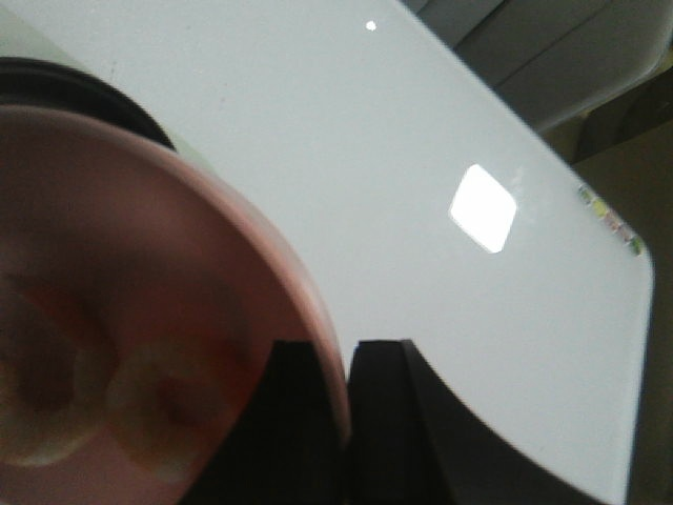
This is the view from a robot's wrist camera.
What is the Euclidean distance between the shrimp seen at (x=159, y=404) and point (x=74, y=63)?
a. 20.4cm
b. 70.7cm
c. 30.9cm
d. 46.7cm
c
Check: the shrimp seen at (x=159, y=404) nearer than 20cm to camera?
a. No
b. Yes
b
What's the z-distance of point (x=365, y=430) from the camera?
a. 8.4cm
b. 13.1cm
a
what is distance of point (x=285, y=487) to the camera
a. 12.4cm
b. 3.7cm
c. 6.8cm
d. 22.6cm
c
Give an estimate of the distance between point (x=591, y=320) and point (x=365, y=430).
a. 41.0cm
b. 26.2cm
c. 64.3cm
c
